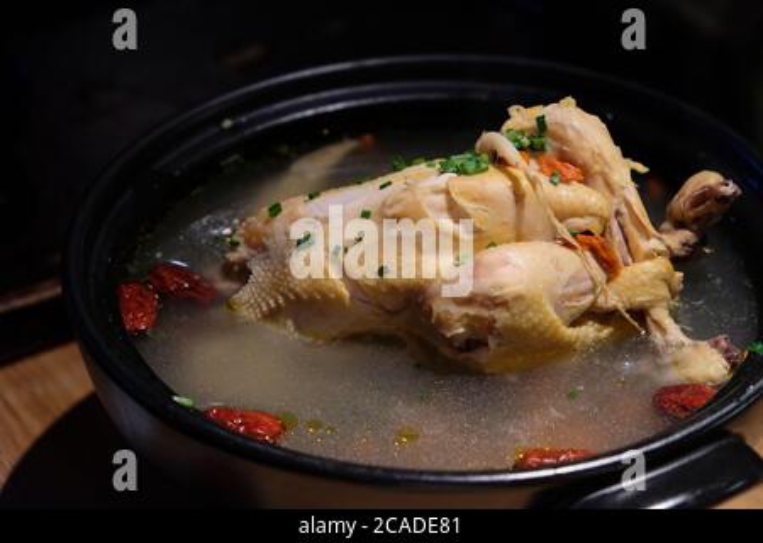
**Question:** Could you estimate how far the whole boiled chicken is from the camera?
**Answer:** Roughly 56.8 centimetres from the viewpoint.

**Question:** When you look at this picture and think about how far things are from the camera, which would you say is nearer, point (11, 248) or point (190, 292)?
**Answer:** Closer: point (190, 292)

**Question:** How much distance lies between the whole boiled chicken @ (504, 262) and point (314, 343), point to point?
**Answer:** Somewhere around 8.5 centimetres.

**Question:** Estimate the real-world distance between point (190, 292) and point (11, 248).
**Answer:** Roughly 20.2 centimetres.

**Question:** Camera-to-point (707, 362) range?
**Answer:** Depth: 57.4 centimetres.

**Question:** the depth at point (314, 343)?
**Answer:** Point (314, 343) sits about 60.2 centimetres away.

